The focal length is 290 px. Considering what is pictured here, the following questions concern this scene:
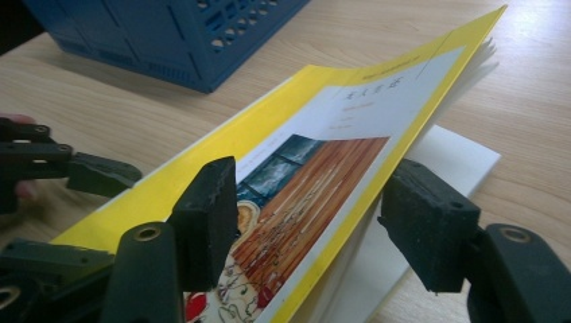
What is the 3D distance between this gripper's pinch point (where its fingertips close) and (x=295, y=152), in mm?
63

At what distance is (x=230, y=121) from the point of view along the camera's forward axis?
0.21 m

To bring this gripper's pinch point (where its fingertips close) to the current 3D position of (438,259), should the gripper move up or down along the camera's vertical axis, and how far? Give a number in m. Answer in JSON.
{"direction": "down", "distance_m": 0.017}

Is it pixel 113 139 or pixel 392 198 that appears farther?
pixel 113 139

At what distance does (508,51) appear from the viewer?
0.756 feet

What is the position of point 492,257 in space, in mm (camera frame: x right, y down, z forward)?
(44, 21, 62)

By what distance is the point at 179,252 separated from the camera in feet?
0.23

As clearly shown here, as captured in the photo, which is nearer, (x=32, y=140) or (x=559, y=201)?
(x=559, y=201)

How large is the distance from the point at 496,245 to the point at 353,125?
10.2 cm

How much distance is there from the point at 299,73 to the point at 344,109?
6.9 centimetres

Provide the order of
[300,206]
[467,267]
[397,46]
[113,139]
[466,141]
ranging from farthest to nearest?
[397,46] > [113,139] > [466,141] > [300,206] > [467,267]

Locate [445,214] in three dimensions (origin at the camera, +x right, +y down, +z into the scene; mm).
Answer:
(37, 12, 68)

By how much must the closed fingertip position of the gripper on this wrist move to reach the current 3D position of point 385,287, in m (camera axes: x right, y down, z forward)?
(0.039, 0.053, 0.025)

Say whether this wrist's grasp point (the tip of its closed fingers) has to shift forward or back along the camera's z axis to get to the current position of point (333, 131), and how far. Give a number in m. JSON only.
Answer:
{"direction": "forward", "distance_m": 0.056}

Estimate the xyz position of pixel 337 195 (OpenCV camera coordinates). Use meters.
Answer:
(0.018, 0.012, 0.102)

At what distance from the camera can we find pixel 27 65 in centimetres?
35.2

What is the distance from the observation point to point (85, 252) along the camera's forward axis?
10.9 cm

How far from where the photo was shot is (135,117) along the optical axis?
250 mm

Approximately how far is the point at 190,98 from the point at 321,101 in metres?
0.12

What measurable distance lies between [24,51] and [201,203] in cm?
46.8

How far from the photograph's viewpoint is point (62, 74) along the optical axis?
32.3 cm

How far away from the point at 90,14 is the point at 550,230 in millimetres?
365

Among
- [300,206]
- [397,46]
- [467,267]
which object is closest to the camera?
[467,267]

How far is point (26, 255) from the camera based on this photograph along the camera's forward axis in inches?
3.72

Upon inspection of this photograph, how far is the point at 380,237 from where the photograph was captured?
6.02 inches

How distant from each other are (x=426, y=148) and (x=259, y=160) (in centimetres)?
9.9

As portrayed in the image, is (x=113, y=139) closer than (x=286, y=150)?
No
